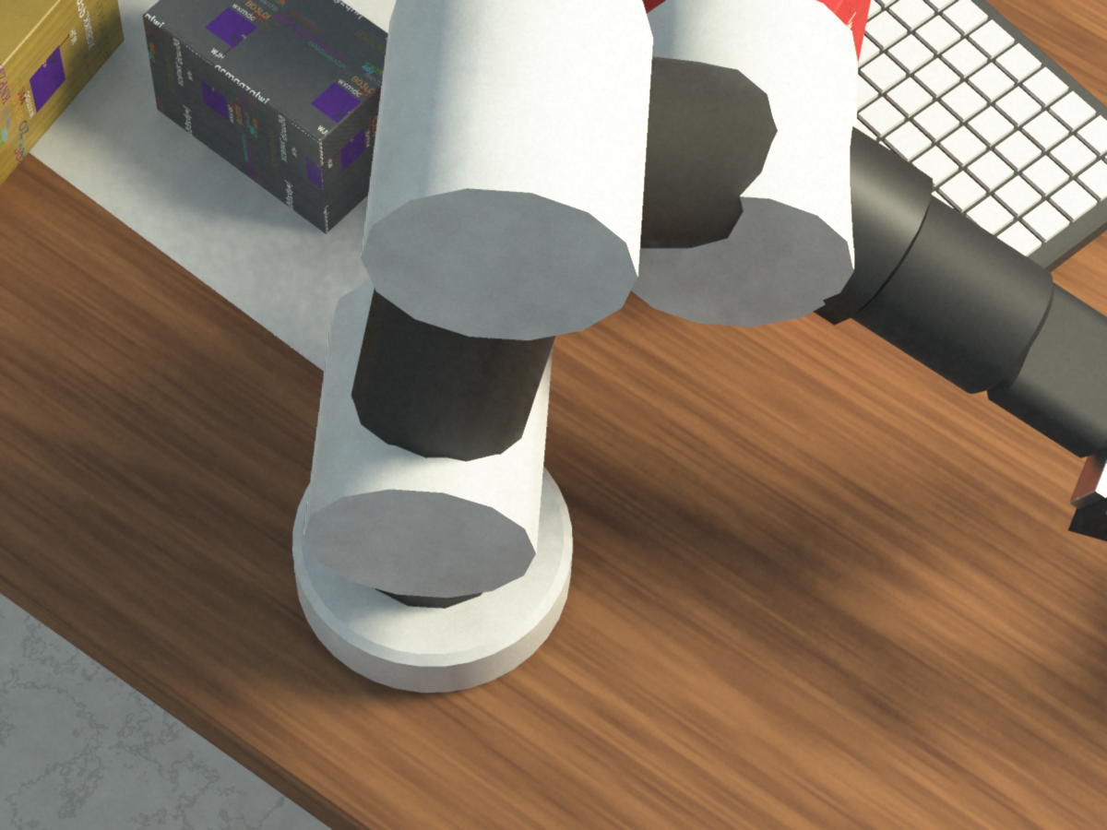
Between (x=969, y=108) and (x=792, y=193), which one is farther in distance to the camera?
(x=969, y=108)

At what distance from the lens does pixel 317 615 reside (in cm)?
123.8

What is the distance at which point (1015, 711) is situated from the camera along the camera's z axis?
1257 mm

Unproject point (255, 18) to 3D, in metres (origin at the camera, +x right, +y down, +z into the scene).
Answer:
(-0.140, -0.187, 1.340)

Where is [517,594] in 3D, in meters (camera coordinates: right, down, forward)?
(-0.015, 0.078, 1.240)

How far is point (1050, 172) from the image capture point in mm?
1382

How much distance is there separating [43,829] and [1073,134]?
44.08 inches

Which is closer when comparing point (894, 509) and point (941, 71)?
point (894, 509)

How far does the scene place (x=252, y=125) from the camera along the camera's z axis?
4.406 ft

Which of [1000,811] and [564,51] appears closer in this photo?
[564,51]

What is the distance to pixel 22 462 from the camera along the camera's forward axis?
1.306 meters

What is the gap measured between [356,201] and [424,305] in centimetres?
39.3

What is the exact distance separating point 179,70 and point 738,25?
0.346m

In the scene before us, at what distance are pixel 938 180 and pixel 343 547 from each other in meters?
0.388

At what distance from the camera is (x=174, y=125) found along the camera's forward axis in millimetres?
1402

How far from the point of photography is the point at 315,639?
4.151 feet

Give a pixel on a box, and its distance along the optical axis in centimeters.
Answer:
[275,92], 131.9 centimeters

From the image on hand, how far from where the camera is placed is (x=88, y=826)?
219.0 cm
